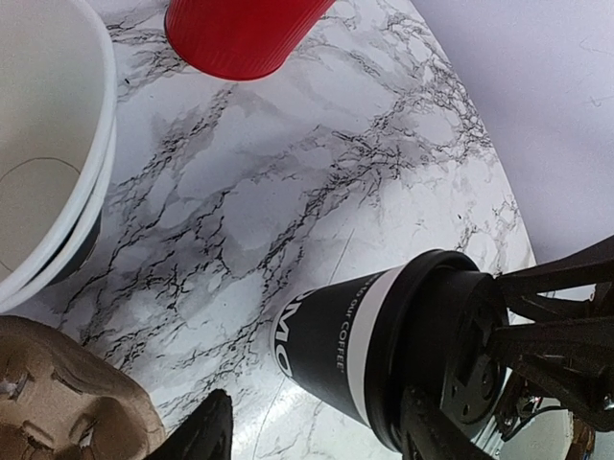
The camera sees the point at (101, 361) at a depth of 0.106 m.
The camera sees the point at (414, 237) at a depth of 0.285 m.
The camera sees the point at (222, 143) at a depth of 0.202 m.
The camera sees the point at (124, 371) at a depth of 0.147 m.
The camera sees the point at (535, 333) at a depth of 0.097 m.
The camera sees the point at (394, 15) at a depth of 0.356 m.
